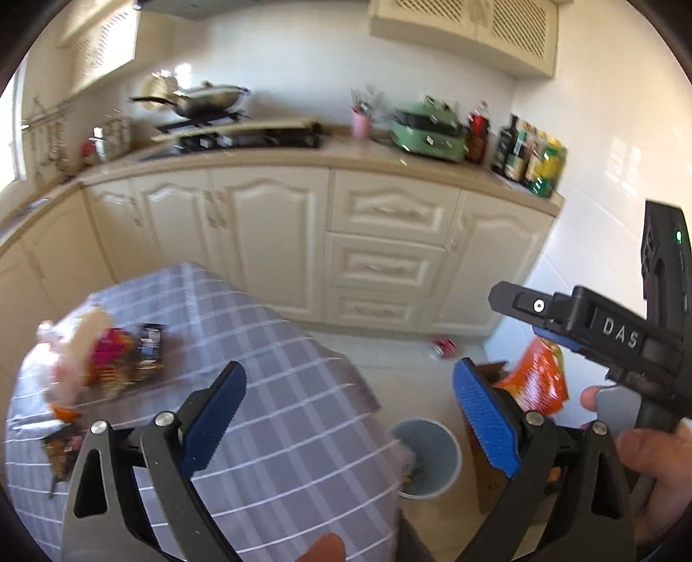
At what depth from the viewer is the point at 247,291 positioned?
1067 millimetres

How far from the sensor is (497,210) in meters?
0.759

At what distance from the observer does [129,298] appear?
312mm

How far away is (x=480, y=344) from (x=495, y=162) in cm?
88.5

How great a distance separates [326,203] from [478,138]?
0.720 m

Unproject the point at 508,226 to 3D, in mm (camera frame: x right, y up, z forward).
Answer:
(561, 219, 793)

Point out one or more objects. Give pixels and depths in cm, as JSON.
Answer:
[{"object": "small can", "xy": [443, 346], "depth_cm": 117.4}, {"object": "table", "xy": [277, 346], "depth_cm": 29.0}, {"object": "bin", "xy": [428, 458], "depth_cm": 71.9}]

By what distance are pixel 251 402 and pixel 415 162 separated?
77.7 cm

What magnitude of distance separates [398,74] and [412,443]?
1.502m

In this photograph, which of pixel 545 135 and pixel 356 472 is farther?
pixel 545 135

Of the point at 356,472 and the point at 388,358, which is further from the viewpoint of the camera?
the point at 388,358

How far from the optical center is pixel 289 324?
324 millimetres

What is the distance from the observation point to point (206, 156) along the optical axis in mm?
693

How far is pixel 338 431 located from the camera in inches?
8.74

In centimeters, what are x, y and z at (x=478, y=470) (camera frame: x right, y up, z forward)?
(48.3, -67.0, 72.8)

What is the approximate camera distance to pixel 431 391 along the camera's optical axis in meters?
1.030

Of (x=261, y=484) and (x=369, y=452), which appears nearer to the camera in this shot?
(x=261, y=484)

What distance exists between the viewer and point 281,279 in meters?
1.009
